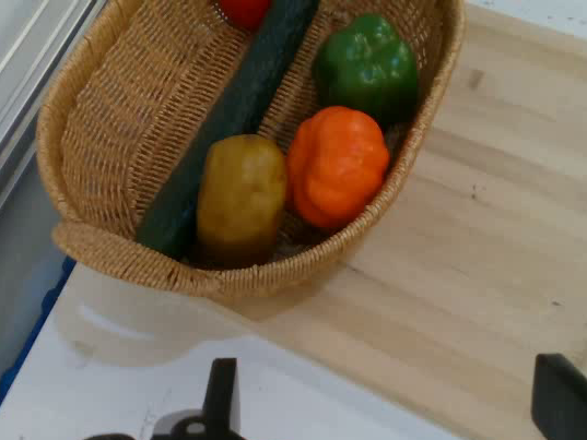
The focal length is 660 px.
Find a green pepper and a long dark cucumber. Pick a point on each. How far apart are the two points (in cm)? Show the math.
Green pepper: at (364, 68), depth ≈ 45.8 cm
Long dark cucumber: at (167, 226), depth ≈ 45.6 cm
Gap across the image ≈ 17.4 cm
Depth gap = 45.8 − 45.6 = 0.2 cm
Straight-line distance = √(gap across the image² + depth gap²) = √(17.4² + 0.2²) = 17.4 cm
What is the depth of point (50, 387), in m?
0.463
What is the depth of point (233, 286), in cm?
40.5
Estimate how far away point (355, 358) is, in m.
0.448
